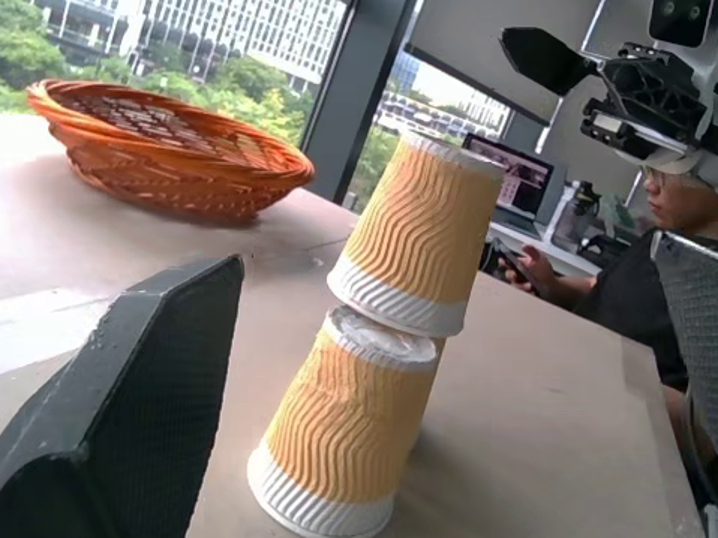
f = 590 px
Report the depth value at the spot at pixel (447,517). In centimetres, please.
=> 29.5 centimetres
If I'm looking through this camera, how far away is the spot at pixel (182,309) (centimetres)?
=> 7.9 centimetres
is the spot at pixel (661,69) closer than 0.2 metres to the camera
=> no
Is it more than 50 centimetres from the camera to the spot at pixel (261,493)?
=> no
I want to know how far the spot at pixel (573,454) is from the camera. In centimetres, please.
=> 40.5 centimetres
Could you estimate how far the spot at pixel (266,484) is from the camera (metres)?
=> 0.260 metres
